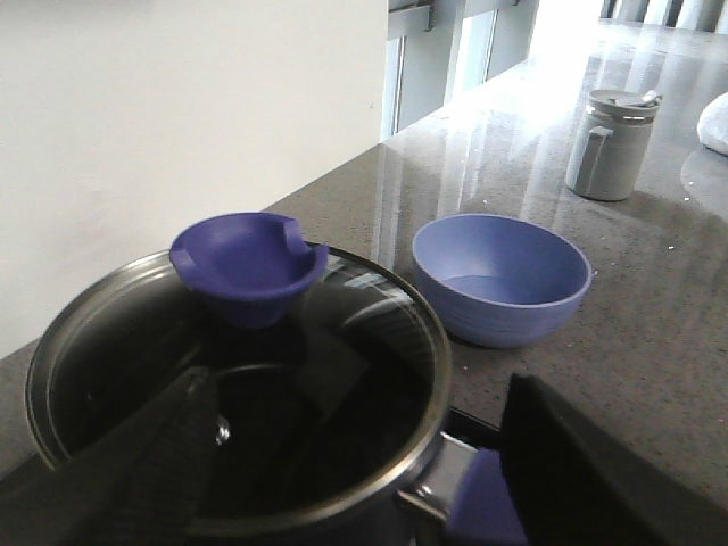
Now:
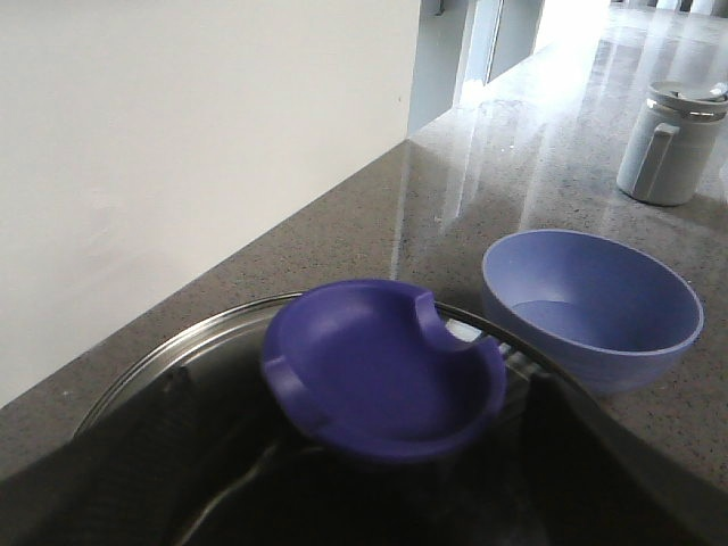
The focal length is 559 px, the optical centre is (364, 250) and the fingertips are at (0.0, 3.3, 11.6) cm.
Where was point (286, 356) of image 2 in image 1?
[186, 250]
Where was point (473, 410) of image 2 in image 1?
[300, 277]
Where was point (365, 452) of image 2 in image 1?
[219, 289]
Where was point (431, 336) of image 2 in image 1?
[292, 245]
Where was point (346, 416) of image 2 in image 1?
[216, 277]
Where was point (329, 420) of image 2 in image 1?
[204, 278]
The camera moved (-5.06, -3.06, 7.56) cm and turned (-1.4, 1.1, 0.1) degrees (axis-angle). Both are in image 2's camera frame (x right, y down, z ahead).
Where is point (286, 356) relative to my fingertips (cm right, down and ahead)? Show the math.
In image 1: (186, 250)
Lens distortion: small
Corrected for the turn = (186, 250) rotated by (1.4, -1.1, -0.1) degrees = (174, 237)
Disparity in y = 237 - 356 = -119 px
Pixels from centre = 237 - 250 = -13 px
Depth = (focal length · move down - pixels from centre · move ahead) / disparity = (559 · (-3.06) - (-13) · 7.56) / (-119) = (-1710.54 - (-98.28)) / (-119) = -1612.26 / (-119) = 13.5 cm
Right of the camera = (x - centre x) · depth / focal length = (286 - 364) · 13.5 / 559 = -1.9 cm
Down from the camera = (y - centre y) · depth / focal length = (356 - 250) · 13.5 / 559 = 2.6 cm
Offset = (right, down, depth) - fingertips = (-1.9, 2.6, 13.5) - (0.0, 3.3, 11.6) = (-1.9, -0.7, 1.9) cm
Would the fingertips close on that exact spot? no
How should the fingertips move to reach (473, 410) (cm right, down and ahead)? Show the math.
In image 1: (300, 277)
Lens distortion: small
Corrected for the turn = (300, 277) rotated by (1.4, -1.1, -0.1) degrees = (289, 263)
Disparity in x = 289 - 473 = -184 px
Pixels from centre = 289 - 364 = -75 px
Depth = (focal length · move right - pixels from centre · move ahead) / disparity = (559 · (-5.06) - (-75) · 7.56) / (-184) = (-2828.54 - (-567)) / (-184) = -2261.54 / (-184) = 12.3 cm
Right of the camera = (x - centre x) · depth / focal length = (473 - 364) · 12.3 / 559 = 2.4 cm
Down from the camera = (y - centre y) · depth / focal length = (410 - 250) · 12.3 / 559 = 3.5 cm
Offset = (right, down, depth) - fingertips = (2.4, 3.5, 12.3) - (0.0, 3.3, 11.6) = (2.4, 0.2, 0.7) cm
Would the fingertips close on that exact spot? maybe
